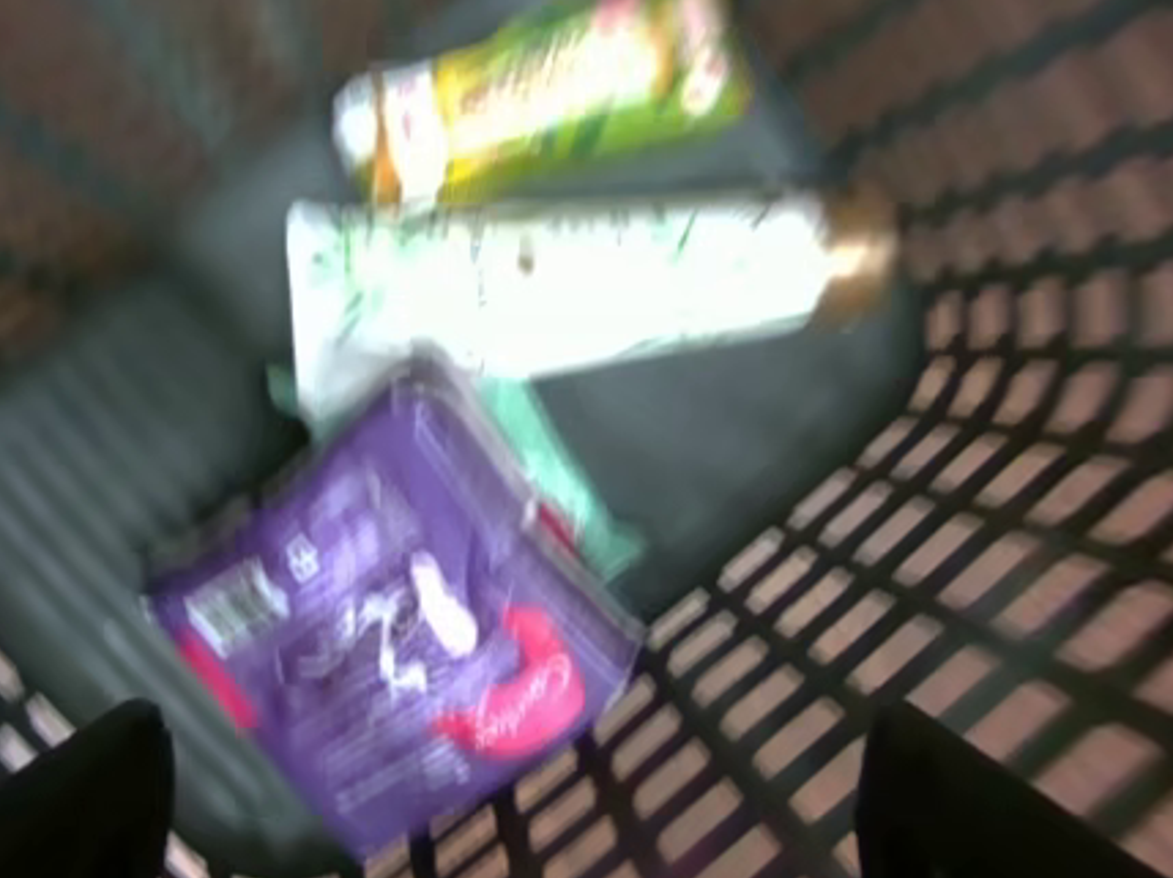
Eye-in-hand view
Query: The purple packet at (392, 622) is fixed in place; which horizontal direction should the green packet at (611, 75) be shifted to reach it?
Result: left
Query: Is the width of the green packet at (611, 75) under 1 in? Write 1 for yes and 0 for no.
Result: 0
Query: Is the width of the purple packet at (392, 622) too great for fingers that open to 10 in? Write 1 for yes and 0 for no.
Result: 0
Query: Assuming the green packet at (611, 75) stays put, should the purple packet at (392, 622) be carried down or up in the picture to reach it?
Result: up
